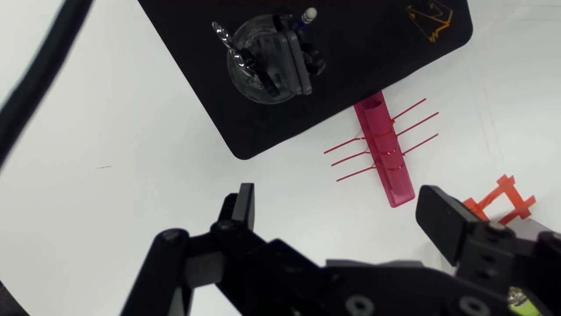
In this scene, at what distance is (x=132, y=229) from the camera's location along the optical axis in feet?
1.594

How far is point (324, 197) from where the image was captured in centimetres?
50.6

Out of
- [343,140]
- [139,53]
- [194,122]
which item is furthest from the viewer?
[343,140]

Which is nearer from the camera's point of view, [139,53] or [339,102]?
[139,53]

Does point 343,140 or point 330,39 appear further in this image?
point 343,140

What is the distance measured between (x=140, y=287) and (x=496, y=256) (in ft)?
0.338

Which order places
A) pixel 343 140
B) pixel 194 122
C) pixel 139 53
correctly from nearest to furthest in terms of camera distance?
pixel 139 53 → pixel 194 122 → pixel 343 140

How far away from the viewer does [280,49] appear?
244 millimetres

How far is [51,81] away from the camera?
15.77 inches

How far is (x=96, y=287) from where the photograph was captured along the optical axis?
0.514 m

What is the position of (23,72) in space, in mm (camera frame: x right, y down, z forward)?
(-318, -107, 393)

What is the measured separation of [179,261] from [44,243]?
1.673 ft

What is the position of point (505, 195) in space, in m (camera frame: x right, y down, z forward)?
(0.386, 0.062, 0.547)

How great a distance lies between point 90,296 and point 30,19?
41.5cm

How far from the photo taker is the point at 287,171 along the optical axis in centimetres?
48.2

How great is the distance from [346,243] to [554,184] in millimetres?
376

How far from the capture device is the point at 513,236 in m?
0.117

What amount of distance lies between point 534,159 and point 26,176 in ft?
2.546

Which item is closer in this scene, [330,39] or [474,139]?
[330,39]

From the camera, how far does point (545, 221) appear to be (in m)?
0.580

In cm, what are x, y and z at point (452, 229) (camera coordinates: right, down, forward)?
(7.2, 2.9, 13.4)

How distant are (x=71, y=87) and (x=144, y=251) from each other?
0.855 ft

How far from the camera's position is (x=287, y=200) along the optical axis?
0.500 metres
